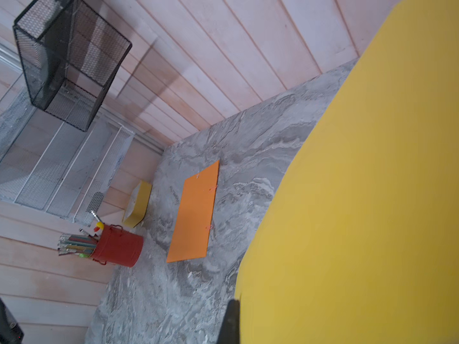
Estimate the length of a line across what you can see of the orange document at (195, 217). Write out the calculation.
Real size ~ 21.5 cm
Endpoints: (186, 259), (206, 168)
Size in the image = sqrt((206 - 186)**2 + (259 - 168)**2) = 93 px
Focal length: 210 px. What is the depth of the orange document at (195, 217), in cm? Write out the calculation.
Depth = focal length * real size / size in the image = 210 * 21.5 / 93 = 48.5 cm
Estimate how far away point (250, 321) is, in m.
0.075
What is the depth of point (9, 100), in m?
0.619
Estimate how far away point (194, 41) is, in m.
0.443
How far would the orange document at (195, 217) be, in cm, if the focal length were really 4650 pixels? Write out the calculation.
Depth = focal length * real size / size in the image = 4650 * 21.5 / 93 = 1075.0 cm
